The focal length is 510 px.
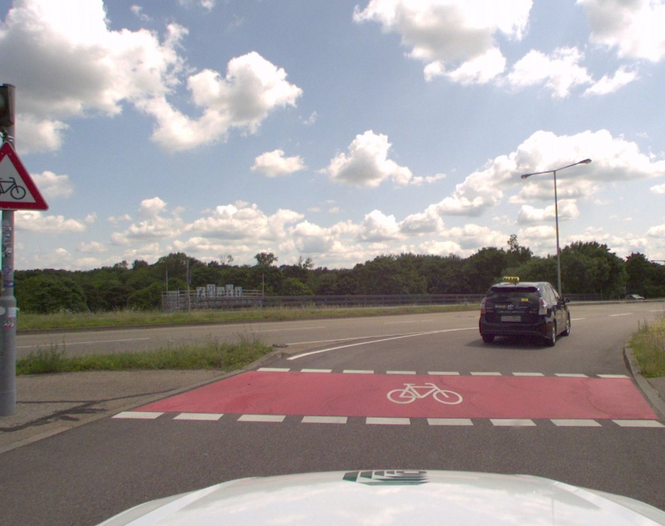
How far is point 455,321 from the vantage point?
20393 mm

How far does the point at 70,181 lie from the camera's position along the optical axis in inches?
237

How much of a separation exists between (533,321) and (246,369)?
6558mm

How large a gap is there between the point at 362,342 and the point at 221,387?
563 centimetres

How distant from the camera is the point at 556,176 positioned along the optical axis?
123 feet

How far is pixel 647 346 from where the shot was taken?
32.3 feet

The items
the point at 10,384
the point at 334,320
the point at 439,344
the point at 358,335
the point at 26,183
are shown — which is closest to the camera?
the point at 26,183

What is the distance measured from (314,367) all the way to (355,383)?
148 centimetres

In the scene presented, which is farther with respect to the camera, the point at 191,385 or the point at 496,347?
the point at 496,347

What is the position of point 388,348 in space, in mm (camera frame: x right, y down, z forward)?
(1349, 1929, 11576)

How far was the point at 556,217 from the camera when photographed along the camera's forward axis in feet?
123

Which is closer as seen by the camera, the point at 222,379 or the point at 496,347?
the point at 222,379

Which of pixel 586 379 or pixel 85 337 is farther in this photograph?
pixel 85 337

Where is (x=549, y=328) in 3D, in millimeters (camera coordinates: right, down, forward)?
(4948, 1458, 11139)

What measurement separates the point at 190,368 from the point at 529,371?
18.8ft

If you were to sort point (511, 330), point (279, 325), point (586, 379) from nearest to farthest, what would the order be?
1. point (586, 379)
2. point (511, 330)
3. point (279, 325)

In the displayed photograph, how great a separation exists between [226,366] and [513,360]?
5413 mm

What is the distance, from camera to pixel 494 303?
38.7ft

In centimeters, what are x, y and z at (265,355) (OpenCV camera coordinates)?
(-119, 169, 959)

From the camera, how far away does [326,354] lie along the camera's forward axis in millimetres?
10435

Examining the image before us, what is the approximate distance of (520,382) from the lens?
757 centimetres

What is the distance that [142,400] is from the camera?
21.9 feet

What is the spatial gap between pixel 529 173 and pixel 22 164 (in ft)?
128
